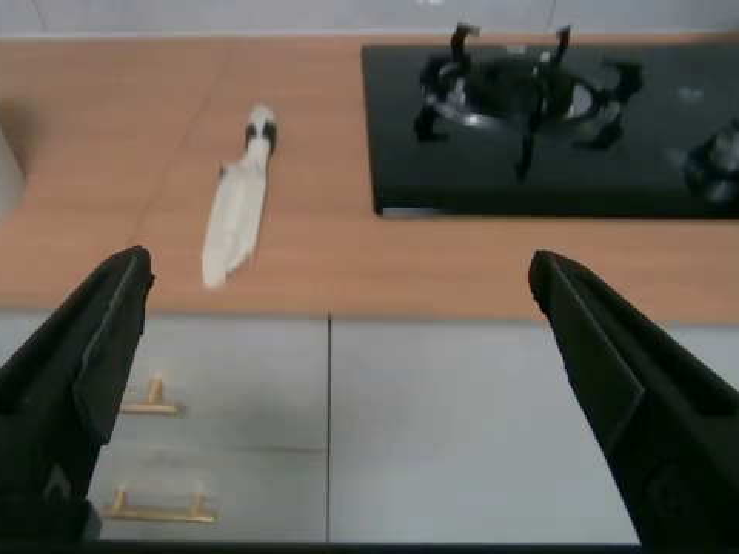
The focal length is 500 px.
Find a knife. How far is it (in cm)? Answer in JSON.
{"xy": [236, 216], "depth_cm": 41.5}
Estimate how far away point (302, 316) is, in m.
0.39
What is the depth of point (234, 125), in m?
0.57
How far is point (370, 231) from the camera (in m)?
0.42
